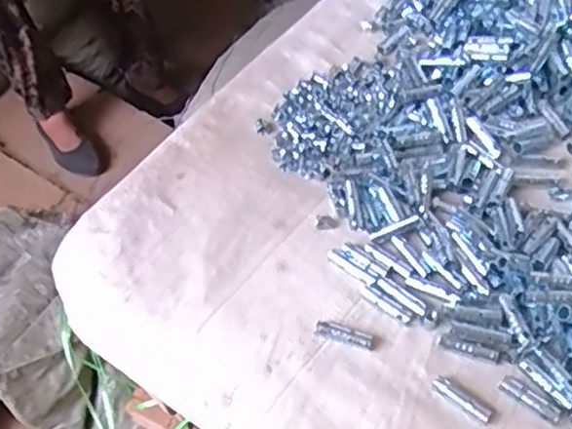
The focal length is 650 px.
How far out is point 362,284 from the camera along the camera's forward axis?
49.2 cm

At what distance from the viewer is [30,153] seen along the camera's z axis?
1267 mm

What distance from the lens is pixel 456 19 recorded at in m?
0.63

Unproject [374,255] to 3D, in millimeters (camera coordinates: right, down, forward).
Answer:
(69, 32, 505)

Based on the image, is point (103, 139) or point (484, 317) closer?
point (484, 317)

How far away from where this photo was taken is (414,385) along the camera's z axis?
1.477 feet

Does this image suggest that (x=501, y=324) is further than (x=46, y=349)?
No

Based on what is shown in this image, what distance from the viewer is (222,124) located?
592mm

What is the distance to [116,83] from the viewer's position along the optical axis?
157.3 cm

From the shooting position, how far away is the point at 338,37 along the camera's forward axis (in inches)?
25.43

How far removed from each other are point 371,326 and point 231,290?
0.359 feet

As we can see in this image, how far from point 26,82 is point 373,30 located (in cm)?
77.9

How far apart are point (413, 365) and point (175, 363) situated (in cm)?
17.3

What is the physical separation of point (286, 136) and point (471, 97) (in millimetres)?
170

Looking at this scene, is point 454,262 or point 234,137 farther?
point 234,137

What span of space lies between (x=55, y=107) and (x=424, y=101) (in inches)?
36.01

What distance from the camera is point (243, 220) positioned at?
0.54 m

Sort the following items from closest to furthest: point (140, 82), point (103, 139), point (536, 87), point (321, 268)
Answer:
point (321, 268)
point (536, 87)
point (103, 139)
point (140, 82)

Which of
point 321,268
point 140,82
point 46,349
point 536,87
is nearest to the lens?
point 321,268

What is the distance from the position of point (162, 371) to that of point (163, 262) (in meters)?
0.09

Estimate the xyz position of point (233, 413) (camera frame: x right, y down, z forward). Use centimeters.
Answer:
(-3.6, 13.7, 44.5)

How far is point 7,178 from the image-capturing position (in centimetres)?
124.7

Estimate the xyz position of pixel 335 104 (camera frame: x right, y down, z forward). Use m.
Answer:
(0.045, -0.100, 0.594)
